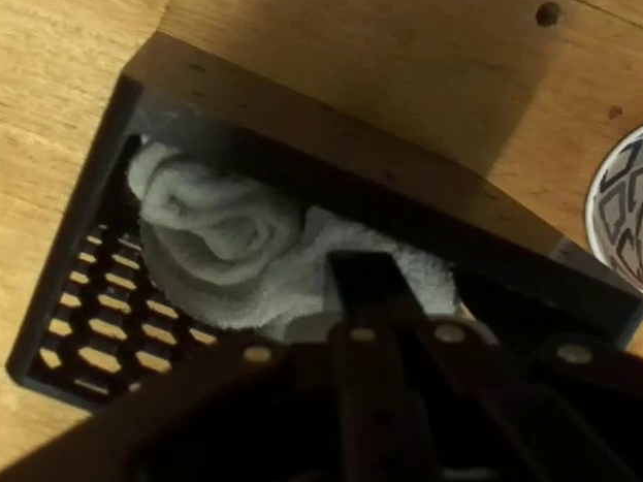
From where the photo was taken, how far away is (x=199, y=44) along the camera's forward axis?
0.924 ft

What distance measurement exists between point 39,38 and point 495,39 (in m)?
0.174

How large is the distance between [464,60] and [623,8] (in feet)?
0.204

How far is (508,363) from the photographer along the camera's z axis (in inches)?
5.04

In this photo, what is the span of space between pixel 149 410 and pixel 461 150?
229mm

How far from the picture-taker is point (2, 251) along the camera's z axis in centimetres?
29.6

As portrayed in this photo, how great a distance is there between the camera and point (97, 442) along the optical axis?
3.83 inches

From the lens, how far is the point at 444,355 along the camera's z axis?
12.6 centimetres

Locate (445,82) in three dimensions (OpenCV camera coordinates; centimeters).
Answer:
(4.7, -6.2, 30.0)

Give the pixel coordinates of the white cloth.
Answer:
(222,230)

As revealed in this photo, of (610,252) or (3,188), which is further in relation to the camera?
(610,252)

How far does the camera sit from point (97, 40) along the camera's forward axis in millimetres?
275

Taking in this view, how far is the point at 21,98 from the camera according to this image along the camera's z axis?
10.91 inches

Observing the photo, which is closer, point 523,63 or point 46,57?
point 46,57

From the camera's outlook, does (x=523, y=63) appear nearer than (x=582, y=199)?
Yes

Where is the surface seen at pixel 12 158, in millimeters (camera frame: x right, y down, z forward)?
(-121, -32, 284)

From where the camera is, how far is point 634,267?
31.1cm

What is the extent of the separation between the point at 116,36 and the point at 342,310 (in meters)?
0.176
